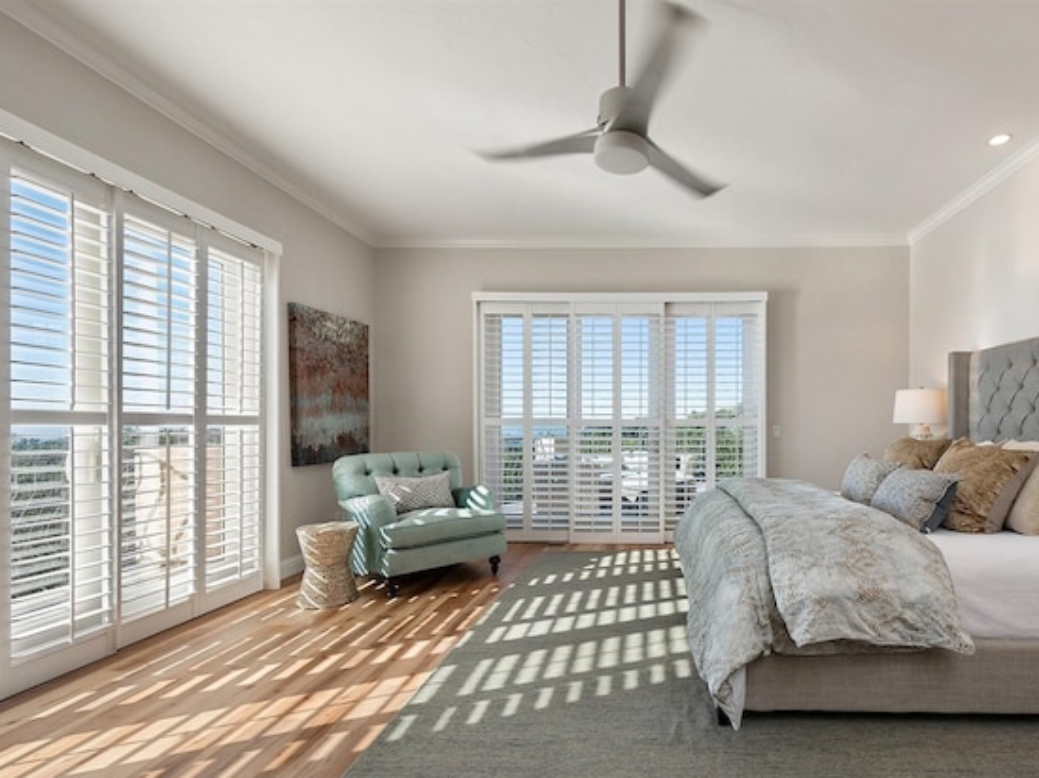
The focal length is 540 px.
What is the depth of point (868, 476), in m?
3.021
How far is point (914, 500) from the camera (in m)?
2.400
